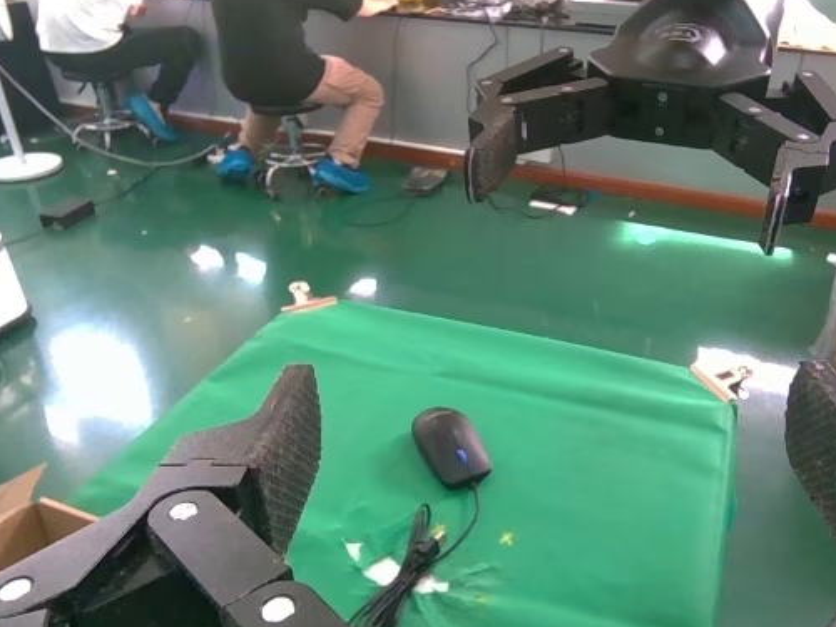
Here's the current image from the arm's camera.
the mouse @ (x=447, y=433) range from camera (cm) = 72.2
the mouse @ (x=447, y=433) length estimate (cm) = 8.7
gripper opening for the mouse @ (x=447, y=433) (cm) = 5.7
